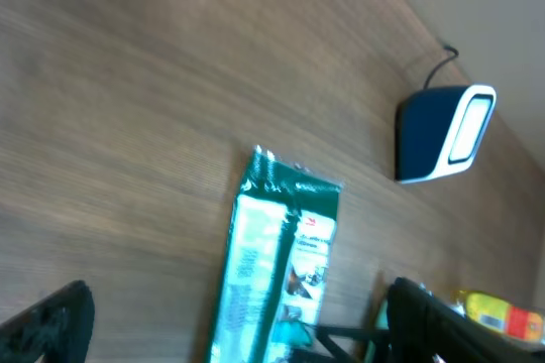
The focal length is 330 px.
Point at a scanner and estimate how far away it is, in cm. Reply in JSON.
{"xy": [442, 131], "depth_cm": 36.7}
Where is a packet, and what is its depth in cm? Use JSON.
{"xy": [282, 263], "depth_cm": 31.0}
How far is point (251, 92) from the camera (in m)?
0.297
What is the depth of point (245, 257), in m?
0.293
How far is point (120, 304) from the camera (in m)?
0.241
